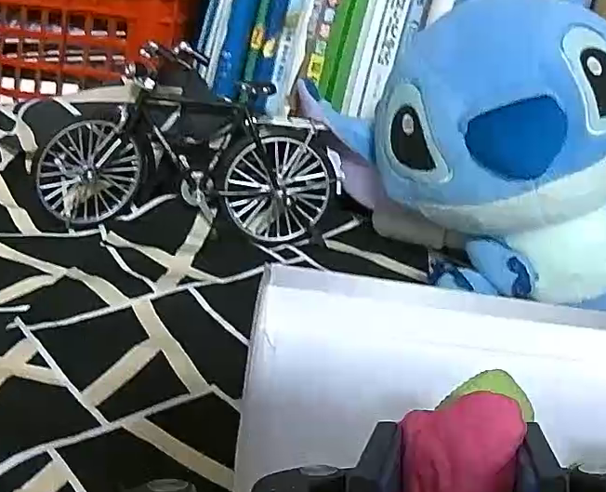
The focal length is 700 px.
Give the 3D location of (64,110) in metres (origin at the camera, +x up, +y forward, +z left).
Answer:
(0.080, 0.393, 0.145)

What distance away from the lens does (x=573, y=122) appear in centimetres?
30.2

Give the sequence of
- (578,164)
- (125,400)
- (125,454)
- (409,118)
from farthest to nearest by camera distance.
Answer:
1. (409,118)
2. (578,164)
3. (125,400)
4. (125,454)

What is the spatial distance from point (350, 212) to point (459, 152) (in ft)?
0.452

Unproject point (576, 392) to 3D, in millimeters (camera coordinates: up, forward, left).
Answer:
(-70, 305, -128)

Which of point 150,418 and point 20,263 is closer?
point 150,418

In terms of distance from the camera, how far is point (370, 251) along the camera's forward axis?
0.429 meters

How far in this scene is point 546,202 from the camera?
1.068ft

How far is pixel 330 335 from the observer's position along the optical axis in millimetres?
318

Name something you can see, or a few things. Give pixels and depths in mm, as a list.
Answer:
- miniature bicycle (188,160): 403 mm
- blue plush alien (520,152): 309 mm
- white box (428,347): 319 mm
- red crate (47,19): 397 mm

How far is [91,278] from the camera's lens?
13.44 inches

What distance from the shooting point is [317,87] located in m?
0.438

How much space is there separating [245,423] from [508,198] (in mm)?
175

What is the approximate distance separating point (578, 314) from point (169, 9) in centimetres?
28.3

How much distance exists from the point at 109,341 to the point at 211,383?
52 millimetres

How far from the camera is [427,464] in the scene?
12.7cm

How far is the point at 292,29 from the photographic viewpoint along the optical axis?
413mm
